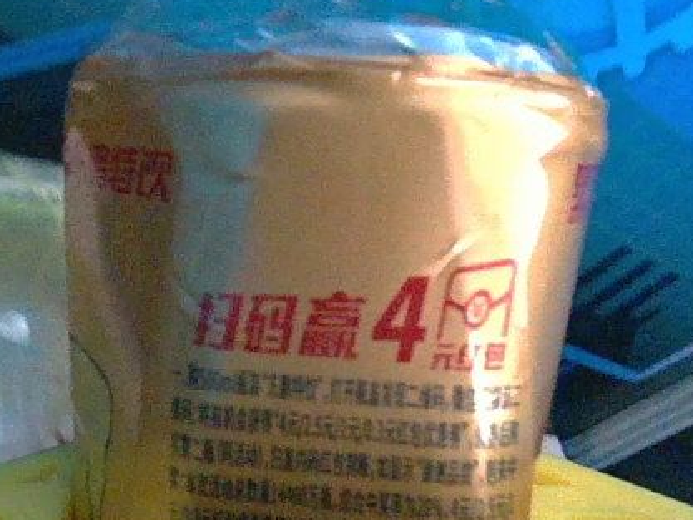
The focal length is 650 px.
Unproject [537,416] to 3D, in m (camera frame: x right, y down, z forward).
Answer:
(0.019, 0.016, 0.069)

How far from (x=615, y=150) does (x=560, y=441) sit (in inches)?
21.07

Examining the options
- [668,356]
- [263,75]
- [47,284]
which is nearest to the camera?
[263,75]

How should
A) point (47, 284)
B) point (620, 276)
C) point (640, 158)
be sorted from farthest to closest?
1. point (620, 276)
2. point (640, 158)
3. point (47, 284)

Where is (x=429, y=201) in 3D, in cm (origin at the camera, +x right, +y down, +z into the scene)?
(0.7, -0.5, 5.9)

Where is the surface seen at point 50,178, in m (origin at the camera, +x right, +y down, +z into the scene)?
(-0.122, -0.034, 0.255)

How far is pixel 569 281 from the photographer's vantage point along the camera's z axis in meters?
0.070

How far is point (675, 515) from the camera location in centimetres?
7.4

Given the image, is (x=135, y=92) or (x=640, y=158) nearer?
(x=135, y=92)

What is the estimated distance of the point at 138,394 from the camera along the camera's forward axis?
6.1 centimetres

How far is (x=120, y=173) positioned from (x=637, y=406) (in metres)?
0.955

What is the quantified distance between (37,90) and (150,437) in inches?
16.10

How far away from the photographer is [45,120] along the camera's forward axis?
1.379ft

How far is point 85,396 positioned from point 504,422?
42 millimetres

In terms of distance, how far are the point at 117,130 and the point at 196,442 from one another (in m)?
0.030

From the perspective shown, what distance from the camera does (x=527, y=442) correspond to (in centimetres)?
6.7

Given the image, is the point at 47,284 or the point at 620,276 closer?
the point at 47,284

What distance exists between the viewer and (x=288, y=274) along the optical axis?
0.058m

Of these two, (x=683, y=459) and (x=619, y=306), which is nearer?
(x=619, y=306)

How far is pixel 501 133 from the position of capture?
0.061 meters

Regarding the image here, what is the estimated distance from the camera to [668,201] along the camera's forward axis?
0.604 m

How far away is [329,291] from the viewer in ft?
0.190
